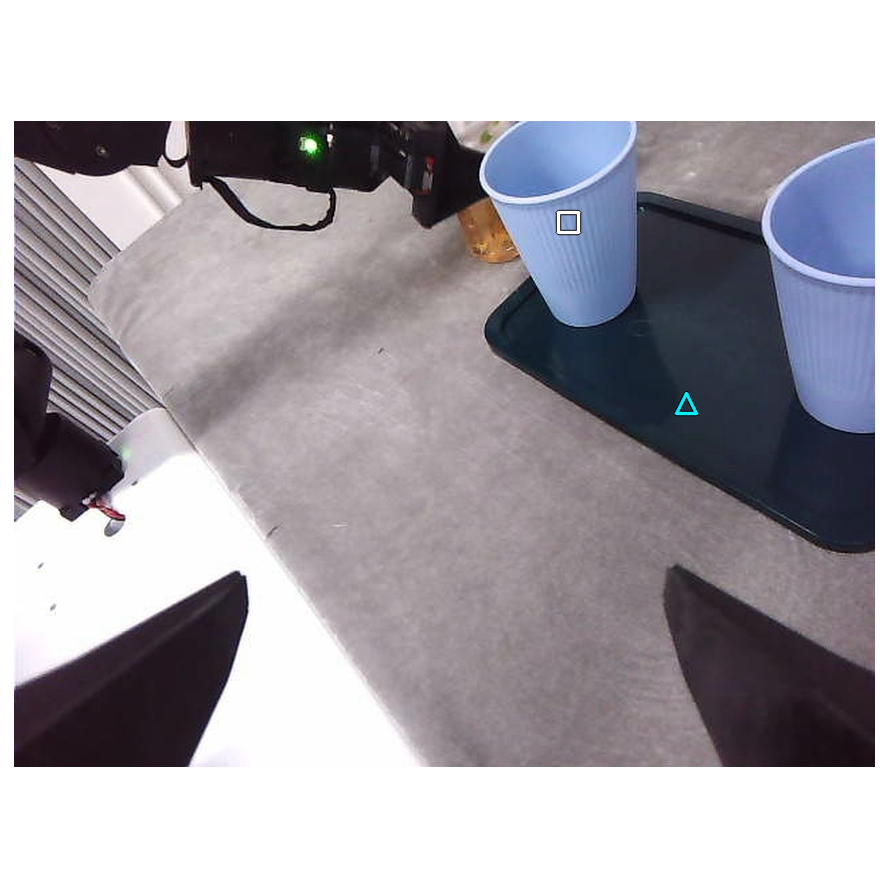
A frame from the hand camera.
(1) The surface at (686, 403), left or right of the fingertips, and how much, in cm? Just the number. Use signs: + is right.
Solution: +12.5
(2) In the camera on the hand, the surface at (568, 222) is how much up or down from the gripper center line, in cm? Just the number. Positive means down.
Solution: -6.4
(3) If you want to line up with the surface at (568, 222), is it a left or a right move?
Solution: right
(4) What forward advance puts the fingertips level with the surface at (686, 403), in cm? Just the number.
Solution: 21.1
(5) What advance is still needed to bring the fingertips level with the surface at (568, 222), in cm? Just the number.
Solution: 22.8
